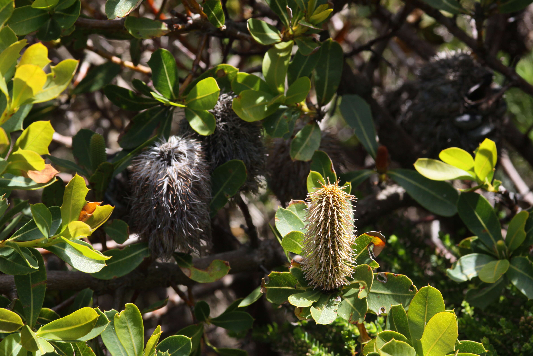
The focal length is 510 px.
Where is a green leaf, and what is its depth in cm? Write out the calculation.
Position in the image: (32, 290)
Opposite edges: (29, 326), (36, 250)
Size in the image = √((36 - 29)² + (326 - 250)²) = 76 px
Physical size ≈ 5.4 cm
Depth = focal length · physical size / size in the image = 510 · 5.4 / 76 = 36.2 cm
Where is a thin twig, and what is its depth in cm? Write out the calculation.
Position in the image: (120, 61)
Opposite edges: (86, 47), (151, 73)
Size in the image = √((151 - 86)² + (73 - 47)²) = 70 px
Physical size ≈ 7.8 cm
Depth = focal length · physical size / size in the image = 510 · 7.8 / 70 = 56.8 cm
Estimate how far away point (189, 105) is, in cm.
42.0
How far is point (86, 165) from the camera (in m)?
0.446
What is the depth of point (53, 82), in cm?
33.1
